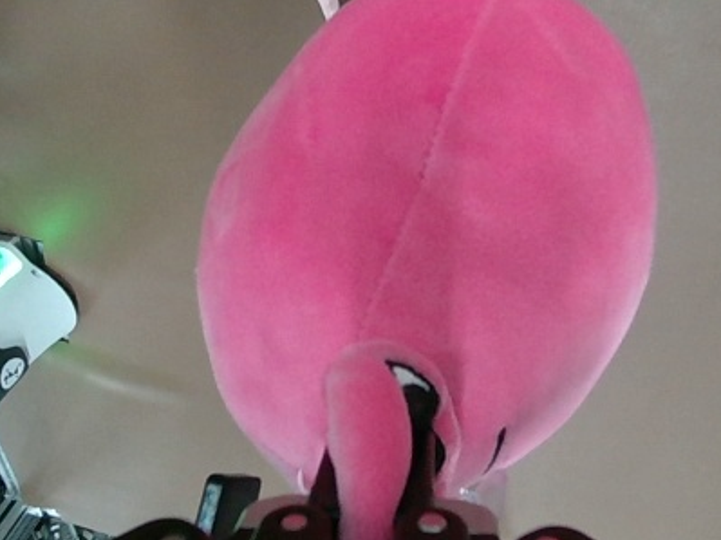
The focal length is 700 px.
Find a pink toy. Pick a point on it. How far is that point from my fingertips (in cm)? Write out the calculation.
Where the fingertips would meet: pixel (380, 501), depth ≈ 16.4 cm
Pink toy: pixel (432, 203), depth ≈ 17.2 cm
Forward = object depth − fingertip depth = 17.2 − 16.4 = 0.8 cm
Right of the fingertips ≈ 1.2 cm
Down from the fingertips ≈ -7.1 cm
Distance = √(forward² + right² + down²) = √(0.8² + 1.2² + (-7.1)²) = 7.2 cm
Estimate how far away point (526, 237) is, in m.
0.177
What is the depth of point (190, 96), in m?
0.641
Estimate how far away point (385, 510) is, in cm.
12.8
